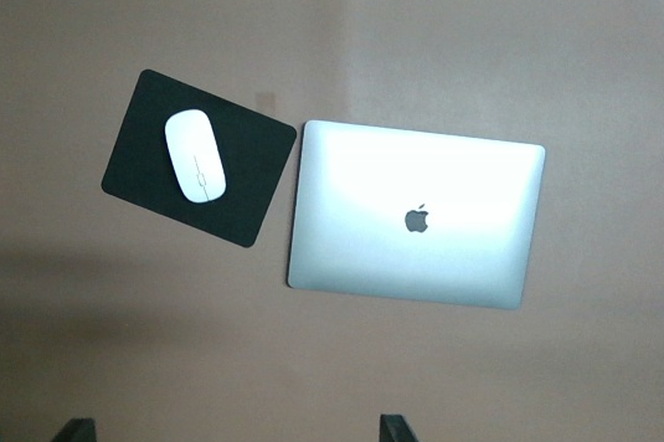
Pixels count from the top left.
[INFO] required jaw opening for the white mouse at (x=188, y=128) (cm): 5.5
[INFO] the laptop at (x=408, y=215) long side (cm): 29.8
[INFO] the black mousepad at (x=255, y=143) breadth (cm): 20.7
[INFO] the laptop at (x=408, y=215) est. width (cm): 20.8
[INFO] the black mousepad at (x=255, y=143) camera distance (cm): 59.9
